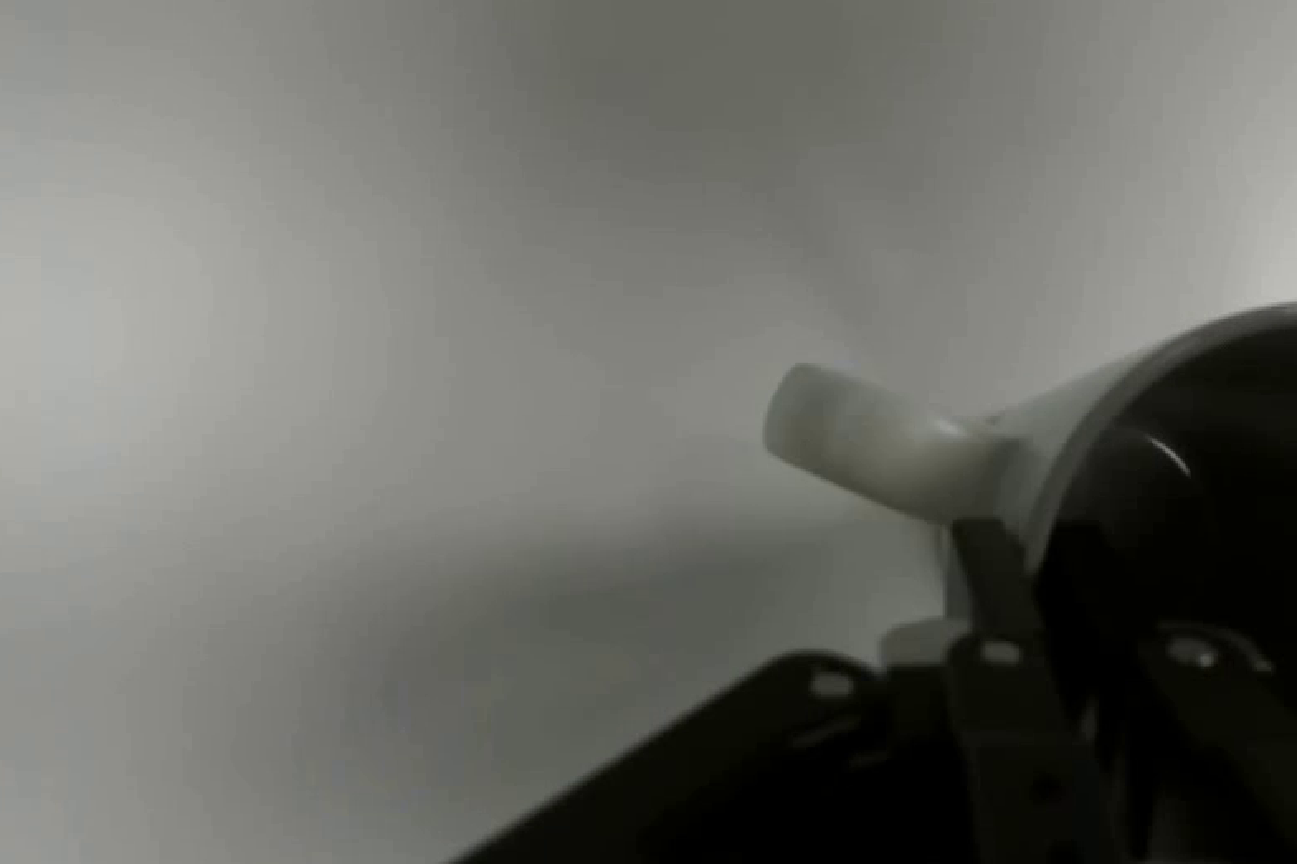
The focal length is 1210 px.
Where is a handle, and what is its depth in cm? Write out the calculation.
Position in the image: (914, 458)
Endpoints: (865, 495), (903, 399)
Size in the image = √((903 - 865)² + (495 - 399)²) = 103 px
Physical size ≈ 1.8 cm
Distance from the camera = focal length · physical size / size in the image = 1210 · 1.8 / 103 = 21.1 cm
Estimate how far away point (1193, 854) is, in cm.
11.2
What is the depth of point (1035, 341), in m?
0.279
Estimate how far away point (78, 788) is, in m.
0.282
